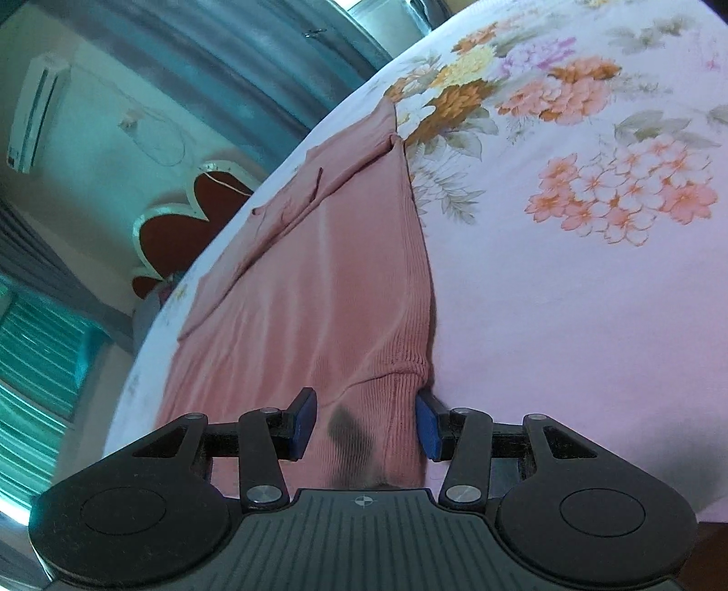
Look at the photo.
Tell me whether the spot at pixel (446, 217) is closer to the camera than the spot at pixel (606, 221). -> No.
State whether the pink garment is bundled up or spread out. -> Spread out
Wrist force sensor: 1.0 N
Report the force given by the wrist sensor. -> The wrist sensor reads 1.0 N.
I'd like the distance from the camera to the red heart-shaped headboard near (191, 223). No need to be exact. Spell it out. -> One hundred seventy-four centimetres.
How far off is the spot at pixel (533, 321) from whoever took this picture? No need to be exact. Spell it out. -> Fourteen centimetres.
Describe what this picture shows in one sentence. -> A pink garment lies on a pale bedsheet with a floral print, with a black two-fingered gripper at its near edge and curtains in the background.
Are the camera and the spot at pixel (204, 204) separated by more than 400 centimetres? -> No.
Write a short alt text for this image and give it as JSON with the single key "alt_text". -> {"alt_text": "Black gripper at the edge of a pink garment laid on a floral bedsheet"}
